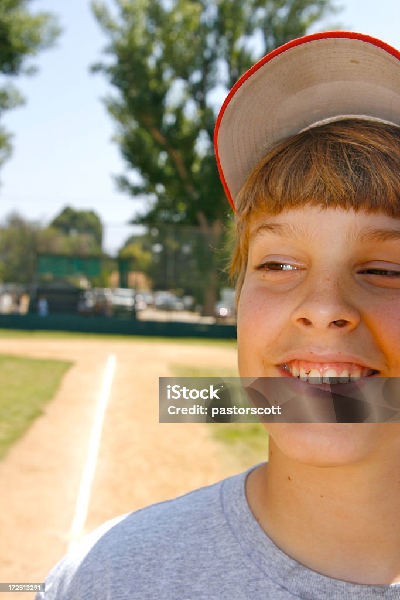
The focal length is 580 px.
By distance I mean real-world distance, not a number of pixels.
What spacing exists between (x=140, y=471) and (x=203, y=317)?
18.4 meters

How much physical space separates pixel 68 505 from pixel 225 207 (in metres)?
22.7

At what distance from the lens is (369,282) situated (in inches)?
38.2

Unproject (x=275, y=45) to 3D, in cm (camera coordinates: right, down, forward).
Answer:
(330, -1110, 2525)

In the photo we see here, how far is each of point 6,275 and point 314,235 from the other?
26.3 m

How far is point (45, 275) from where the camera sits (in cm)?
2209

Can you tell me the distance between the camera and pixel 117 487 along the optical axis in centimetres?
500

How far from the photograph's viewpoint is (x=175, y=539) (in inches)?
40.4

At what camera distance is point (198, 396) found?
1183 millimetres

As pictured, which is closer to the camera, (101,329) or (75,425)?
(75,425)

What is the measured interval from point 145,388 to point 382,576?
8.93 metres

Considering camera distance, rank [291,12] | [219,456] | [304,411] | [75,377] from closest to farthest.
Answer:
[304,411], [219,456], [75,377], [291,12]

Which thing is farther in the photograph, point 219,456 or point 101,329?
point 101,329

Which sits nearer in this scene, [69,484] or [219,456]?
[69,484]

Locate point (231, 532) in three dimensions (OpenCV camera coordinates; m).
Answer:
(0.06, 0.41, 1.02)

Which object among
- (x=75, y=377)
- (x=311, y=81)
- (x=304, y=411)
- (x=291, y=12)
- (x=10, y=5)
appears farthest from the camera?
(x=291, y=12)

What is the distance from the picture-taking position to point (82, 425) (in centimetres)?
700

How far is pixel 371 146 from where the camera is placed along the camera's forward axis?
3.46ft

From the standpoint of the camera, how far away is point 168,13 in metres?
24.7

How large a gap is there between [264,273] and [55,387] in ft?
29.0

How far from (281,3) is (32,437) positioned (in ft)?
81.8

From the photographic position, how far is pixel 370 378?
93 cm

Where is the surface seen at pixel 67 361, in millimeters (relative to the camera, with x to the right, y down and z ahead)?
(-2886, 1347, 12594)
